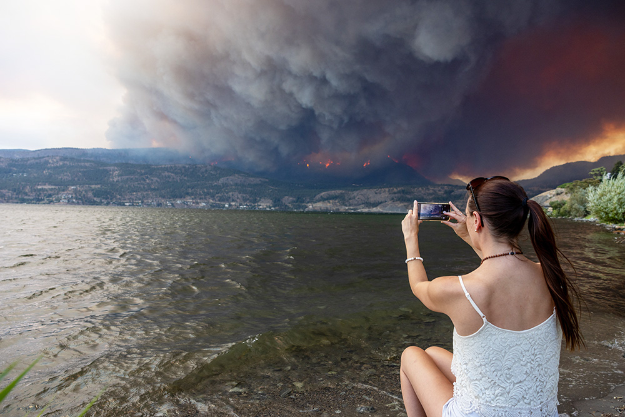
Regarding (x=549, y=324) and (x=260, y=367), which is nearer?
(x=549, y=324)

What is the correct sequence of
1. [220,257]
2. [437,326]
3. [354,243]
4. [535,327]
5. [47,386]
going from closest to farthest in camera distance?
[535,327] → [47,386] → [437,326] → [220,257] → [354,243]

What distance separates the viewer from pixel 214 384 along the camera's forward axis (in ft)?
17.5

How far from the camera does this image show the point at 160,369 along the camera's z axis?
5.83m

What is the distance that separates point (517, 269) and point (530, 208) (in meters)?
0.47

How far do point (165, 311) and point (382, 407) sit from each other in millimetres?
6963

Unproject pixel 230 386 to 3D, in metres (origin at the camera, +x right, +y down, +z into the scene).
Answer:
(-1.32, 2.84, 5.27)

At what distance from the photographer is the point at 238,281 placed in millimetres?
13117

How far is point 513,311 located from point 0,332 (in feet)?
33.2

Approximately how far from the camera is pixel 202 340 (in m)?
7.18

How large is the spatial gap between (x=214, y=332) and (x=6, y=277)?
10.7 metres

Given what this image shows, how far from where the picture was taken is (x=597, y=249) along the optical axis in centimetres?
2138

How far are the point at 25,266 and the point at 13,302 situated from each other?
22.5 feet

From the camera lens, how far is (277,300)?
10.6m

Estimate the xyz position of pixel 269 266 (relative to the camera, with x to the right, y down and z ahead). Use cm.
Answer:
(-210, 286, 1619)

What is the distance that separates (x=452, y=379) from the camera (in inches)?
122

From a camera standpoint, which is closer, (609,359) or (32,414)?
(32,414)

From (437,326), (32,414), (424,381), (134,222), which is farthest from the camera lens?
(134,222)

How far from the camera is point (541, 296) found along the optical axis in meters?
2.39

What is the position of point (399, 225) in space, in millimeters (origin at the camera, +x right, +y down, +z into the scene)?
(15675, 3034, 59250)

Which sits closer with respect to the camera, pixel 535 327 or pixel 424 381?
pixel 535 327

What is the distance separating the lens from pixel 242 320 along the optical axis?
28.3 ft

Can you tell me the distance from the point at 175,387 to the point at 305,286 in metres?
7.52
